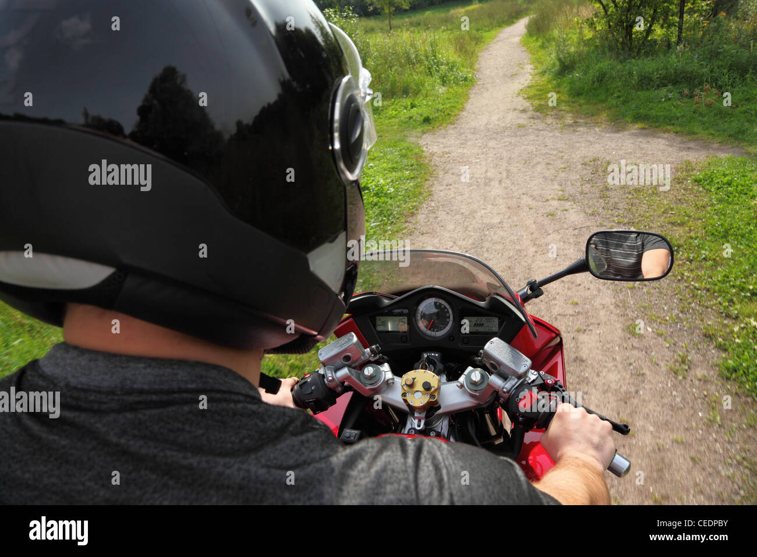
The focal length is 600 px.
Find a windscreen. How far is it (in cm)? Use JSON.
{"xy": [432, 274], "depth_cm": 119.2}
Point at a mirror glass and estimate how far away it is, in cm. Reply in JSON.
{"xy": [628, 255], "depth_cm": 118.9}
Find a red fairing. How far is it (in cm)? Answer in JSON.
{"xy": [522, 342], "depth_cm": 113.9}
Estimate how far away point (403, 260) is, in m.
1.220
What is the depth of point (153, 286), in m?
0.630
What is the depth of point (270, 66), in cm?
67.6
